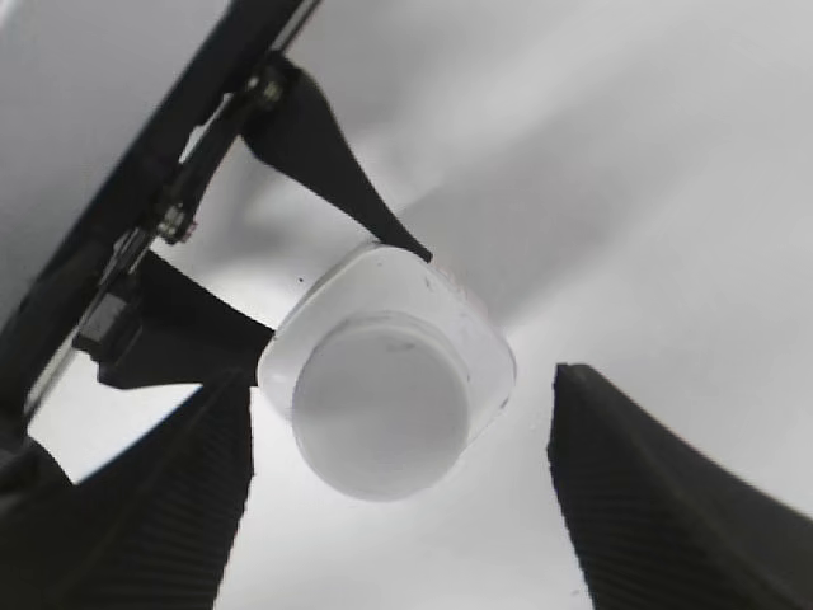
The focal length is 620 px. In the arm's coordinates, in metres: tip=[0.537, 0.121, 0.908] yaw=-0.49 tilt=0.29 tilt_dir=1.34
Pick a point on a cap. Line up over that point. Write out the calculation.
Cap: pixel (377, 406)
Spot straight below the gripper: (407, 388)
Error right in the picture ≈ -0.007 m
Error up in the picture ≈ -0.005 m
Picture right, in the arm's axes = (cos(yaw), sin(yaw)) = (cos(-0.49), sin(-0.49)) = (0.882, -0.471)
Picture up, in the arm's axes = (-sin(yaw), cos(yaw)) = (0.471, 0.882)
Move = error right * picture right + error up * picture up = -0.007 * (0.882, -0.471) + (-0.005) * (0.471, 0.882) = (-0.009, -0.001) m
Goal = tip + move = (0.537, 0.121) + (-0.009, -0.001) = (0.528, 0.120) m
Length of the move = sqrt((-0.009)^2 + (-0.001)^2) = 0.009 m
Lined up before the move (within 0.02 m)? 0.009 < 0.02, so yes
